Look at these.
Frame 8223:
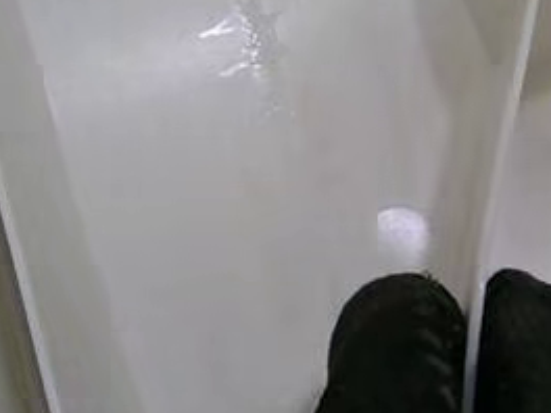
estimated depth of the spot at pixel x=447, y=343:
7.5 cm
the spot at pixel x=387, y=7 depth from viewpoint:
13.3 cm
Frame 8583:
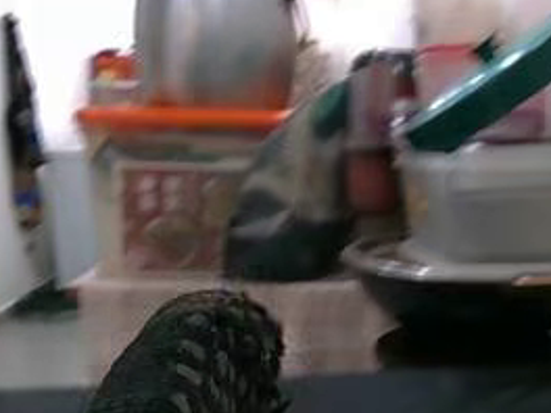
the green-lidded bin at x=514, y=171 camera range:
88.0 cm
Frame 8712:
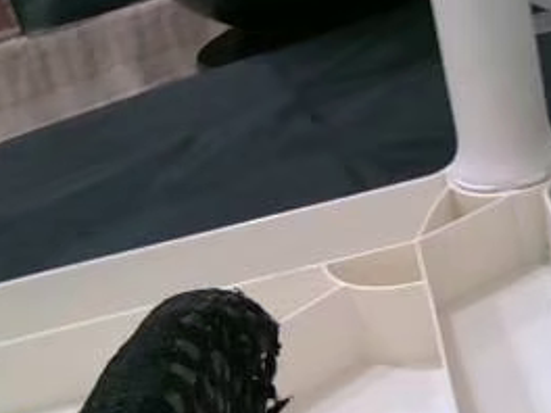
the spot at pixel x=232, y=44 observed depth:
84.3 cm
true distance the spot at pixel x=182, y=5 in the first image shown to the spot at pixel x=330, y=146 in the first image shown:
3.4 cm
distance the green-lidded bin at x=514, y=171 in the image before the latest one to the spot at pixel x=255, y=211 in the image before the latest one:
47.1 cm
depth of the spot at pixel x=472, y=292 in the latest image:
28.9 cm
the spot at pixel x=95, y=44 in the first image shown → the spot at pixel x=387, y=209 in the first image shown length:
5.3 cm
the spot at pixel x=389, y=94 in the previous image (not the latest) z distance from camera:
129.8 cm
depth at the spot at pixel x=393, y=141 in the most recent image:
45.5 cm
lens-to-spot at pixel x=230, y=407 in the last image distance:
8.7 cm
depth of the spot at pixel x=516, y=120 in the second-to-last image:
96.3 cm
